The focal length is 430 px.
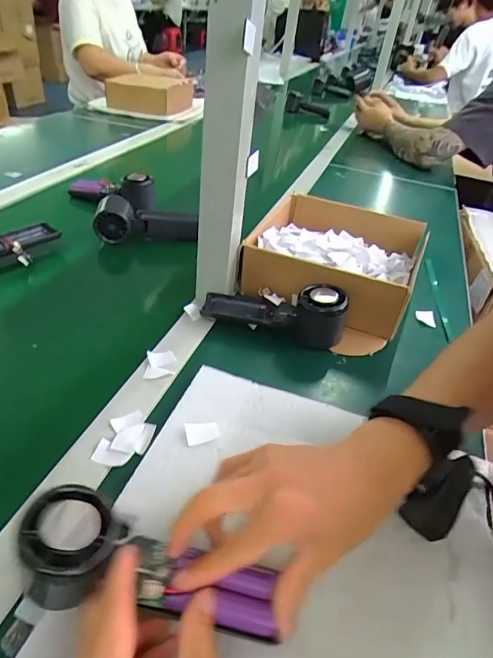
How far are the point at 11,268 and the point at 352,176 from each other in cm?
80.6

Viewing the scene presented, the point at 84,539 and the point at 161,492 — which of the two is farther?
the point at 161,492

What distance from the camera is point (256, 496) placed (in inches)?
9.76

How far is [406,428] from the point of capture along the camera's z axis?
296 mm

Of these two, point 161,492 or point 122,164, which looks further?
point 122,164

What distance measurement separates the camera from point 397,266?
591 millimetres

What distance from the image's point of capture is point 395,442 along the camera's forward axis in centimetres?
29.0

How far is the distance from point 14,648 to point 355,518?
0.712 ft

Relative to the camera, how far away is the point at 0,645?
0.776 feet

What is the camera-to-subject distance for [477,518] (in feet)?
1.10

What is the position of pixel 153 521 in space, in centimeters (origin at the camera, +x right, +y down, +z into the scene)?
(-6.8, 14.1, 30.3)

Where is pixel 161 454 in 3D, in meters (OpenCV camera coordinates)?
(-0.070, 0.103, 0.346)

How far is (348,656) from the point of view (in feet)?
0.80

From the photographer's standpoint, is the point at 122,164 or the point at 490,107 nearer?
the point at 490,107

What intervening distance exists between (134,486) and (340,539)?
157 mm

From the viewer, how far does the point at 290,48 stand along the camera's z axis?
2370 mm

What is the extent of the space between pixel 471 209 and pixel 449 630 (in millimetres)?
1044

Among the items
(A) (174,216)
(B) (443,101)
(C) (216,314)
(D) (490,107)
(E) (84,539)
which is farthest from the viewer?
(B) (443,101)

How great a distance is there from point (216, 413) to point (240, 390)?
0.04 metres

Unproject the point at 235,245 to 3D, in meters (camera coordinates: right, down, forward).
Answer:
(-0.014, -0.098, 0.528)

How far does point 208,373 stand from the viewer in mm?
425

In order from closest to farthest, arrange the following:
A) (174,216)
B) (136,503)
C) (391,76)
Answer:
1. (136,503)
2. (174,216)
3. (391,76)

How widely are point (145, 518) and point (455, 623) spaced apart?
211mm
